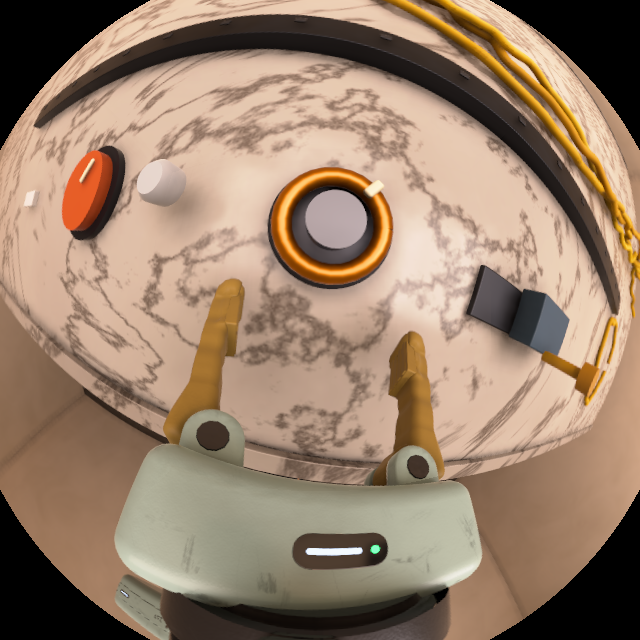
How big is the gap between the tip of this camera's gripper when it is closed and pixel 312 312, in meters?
0.03

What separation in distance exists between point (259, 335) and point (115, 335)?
17.0 centimetres

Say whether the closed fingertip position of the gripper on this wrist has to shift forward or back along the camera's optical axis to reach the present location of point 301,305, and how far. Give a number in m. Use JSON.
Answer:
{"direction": "forward", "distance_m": 0.027}

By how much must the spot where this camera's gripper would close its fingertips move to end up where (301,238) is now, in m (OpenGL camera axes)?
(-0.015, 0.058, -0.005)

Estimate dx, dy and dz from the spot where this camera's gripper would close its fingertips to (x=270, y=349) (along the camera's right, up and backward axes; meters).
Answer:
(-0.042, -0.021, -0.035)

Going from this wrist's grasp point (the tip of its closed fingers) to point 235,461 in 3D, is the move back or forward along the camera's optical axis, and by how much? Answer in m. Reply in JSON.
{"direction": "back", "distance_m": 0.091}

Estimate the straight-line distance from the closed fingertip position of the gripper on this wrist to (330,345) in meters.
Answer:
0.04

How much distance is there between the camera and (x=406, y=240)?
15.4 cm

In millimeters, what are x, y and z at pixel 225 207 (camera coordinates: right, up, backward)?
(-72, 86, -141)

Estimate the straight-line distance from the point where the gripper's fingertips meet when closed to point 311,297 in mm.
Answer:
34

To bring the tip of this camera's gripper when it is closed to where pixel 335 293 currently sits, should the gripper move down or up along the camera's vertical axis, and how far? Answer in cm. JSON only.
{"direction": "up", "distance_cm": 2.2}

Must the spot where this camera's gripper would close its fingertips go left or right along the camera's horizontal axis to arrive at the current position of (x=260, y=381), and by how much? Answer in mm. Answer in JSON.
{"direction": "left", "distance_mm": 53}

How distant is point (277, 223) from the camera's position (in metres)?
0.12

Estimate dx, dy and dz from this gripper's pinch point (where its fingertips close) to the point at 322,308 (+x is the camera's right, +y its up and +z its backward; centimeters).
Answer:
(0.0, 1.1, -2.9)

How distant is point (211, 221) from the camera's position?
5.61 inches

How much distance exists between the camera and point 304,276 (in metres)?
0.14

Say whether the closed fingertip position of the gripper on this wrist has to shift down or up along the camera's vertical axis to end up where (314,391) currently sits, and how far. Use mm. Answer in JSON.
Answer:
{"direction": "down", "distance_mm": 59}

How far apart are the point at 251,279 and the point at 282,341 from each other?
0.176 feet

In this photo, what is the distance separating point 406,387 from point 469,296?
0.13m

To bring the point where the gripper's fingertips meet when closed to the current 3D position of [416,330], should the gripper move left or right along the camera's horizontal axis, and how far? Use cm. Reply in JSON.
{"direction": "right", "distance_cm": 8.0}
